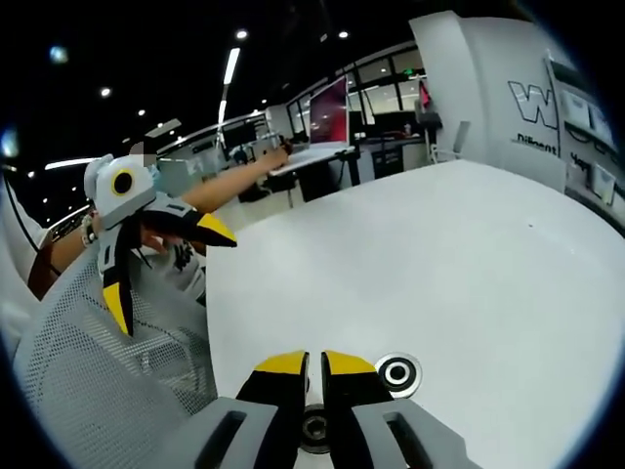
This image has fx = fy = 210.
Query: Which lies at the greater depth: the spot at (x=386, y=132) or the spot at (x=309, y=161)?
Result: the spot at (x=386, y=132)
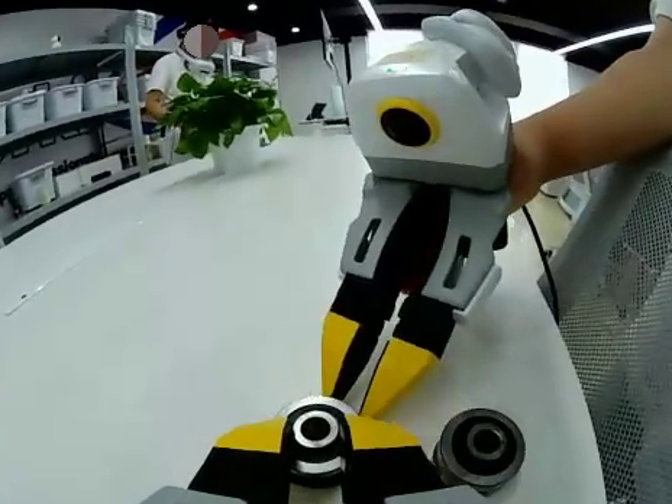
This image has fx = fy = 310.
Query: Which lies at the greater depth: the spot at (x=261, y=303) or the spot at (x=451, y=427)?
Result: the spot at (x=261, y=303)
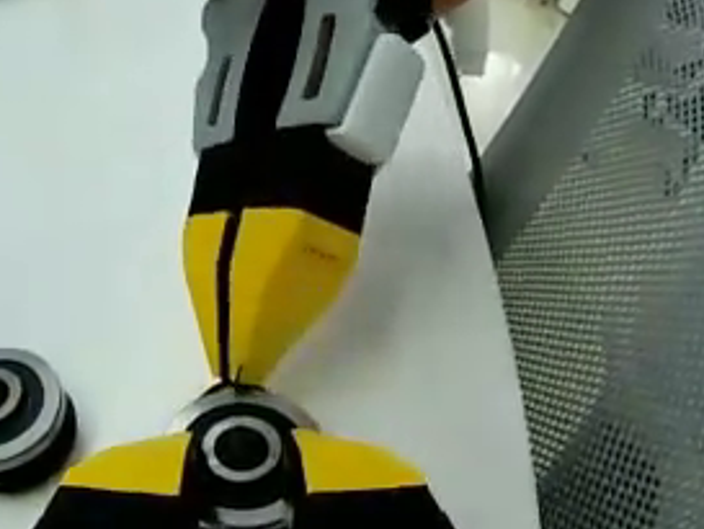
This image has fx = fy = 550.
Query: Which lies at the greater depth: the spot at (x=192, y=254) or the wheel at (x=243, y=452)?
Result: the spot at (x=192, y=254)
